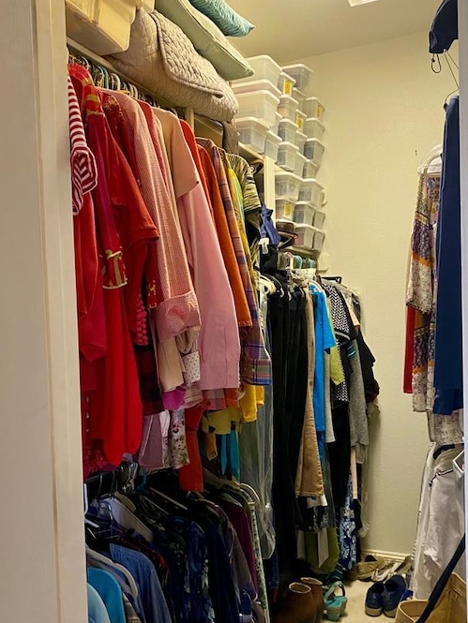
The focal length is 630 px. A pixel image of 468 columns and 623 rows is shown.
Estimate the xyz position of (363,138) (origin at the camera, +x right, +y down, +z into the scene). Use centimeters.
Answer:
(72, -96, 357)

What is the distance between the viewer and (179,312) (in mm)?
1355

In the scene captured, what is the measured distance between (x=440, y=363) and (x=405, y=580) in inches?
88.1

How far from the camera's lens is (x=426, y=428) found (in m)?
3.34

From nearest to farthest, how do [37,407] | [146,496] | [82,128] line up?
1. [37,407]
2. [82,128]
3. [146,496]

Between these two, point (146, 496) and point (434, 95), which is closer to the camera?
point (146, 496)

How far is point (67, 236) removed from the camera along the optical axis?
3.52 feet

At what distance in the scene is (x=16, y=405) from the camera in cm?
88

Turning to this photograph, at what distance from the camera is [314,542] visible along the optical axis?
9.86ft

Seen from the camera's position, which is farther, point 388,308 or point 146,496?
point 388,308

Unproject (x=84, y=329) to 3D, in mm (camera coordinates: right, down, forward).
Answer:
(-286, 35, 1202)

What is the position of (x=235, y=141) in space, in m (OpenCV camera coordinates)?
(0.01, -0.60, 2.26)

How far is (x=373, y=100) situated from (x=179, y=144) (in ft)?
7.65

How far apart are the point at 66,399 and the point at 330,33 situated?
2.96m

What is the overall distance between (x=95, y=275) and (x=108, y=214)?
0.14 metres

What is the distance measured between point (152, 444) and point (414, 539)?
234 cm

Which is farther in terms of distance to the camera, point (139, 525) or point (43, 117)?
point (139, 525)

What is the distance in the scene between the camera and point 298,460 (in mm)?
2727

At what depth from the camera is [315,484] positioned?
2.70 meters

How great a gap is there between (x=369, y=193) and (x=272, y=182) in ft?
2.79

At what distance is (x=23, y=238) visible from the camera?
2.98 feet

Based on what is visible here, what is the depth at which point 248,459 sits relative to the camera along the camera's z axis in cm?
229

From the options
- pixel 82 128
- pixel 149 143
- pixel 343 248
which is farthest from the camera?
pixel 343 248
